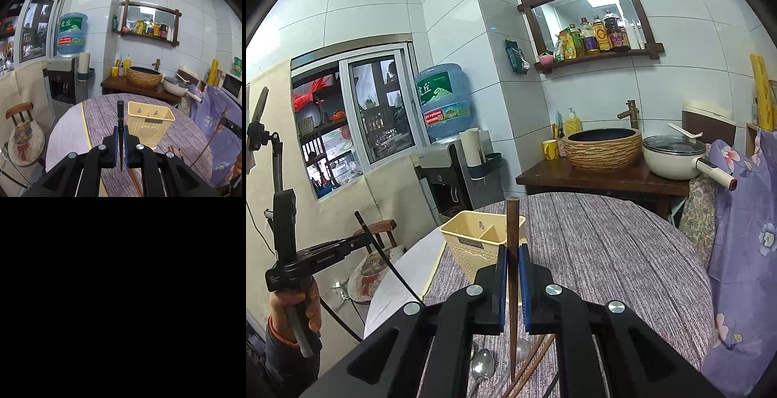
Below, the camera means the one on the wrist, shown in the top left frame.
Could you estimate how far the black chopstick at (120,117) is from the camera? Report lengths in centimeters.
Its depth is about 11.2 centimeters.
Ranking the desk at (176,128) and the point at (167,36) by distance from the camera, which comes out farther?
The point at (167,36), I'd say.
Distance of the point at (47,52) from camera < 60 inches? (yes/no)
yes
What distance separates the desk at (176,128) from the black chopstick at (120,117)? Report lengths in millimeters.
Just about 453 millimeters.
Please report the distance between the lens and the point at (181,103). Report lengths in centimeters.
80.9 centimeters or so.
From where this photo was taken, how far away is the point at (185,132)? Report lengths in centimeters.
40.8 centimeters.
